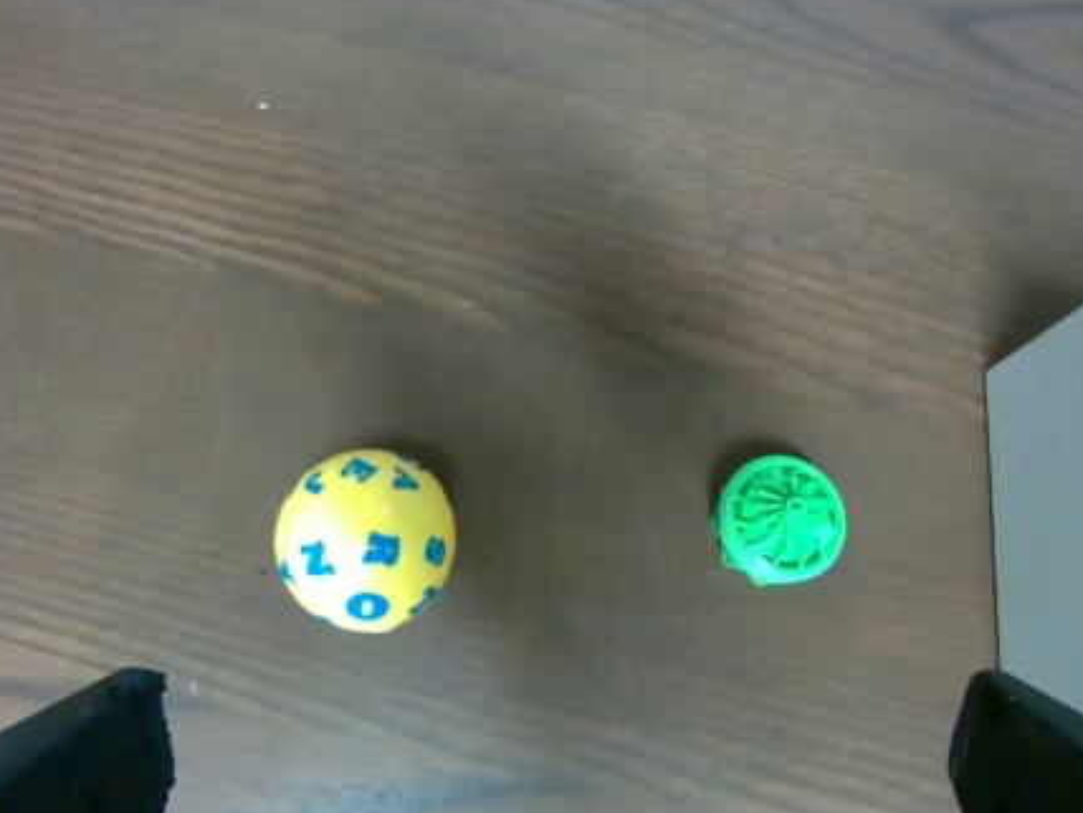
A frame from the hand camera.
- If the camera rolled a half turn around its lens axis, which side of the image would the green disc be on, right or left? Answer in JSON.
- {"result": "left"}
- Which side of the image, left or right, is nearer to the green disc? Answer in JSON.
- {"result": "right"}
